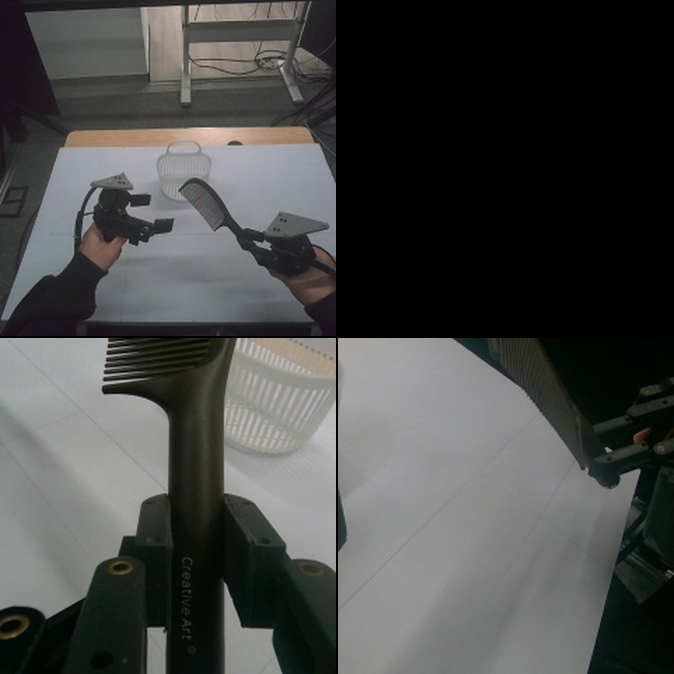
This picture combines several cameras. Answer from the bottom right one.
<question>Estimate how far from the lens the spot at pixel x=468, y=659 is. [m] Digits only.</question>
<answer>0.240</answer>
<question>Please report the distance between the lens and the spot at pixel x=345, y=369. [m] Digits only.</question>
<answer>0.375</answer>
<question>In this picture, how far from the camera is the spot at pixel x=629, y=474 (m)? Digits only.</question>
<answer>0.536</answer>
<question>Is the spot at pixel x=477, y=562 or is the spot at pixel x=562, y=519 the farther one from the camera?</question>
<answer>spot at pixel x=562, y=519</answer>
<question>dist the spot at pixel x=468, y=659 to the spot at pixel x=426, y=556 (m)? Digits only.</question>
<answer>0.094</answer>
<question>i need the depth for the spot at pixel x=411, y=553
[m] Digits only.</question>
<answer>0.270</answer>
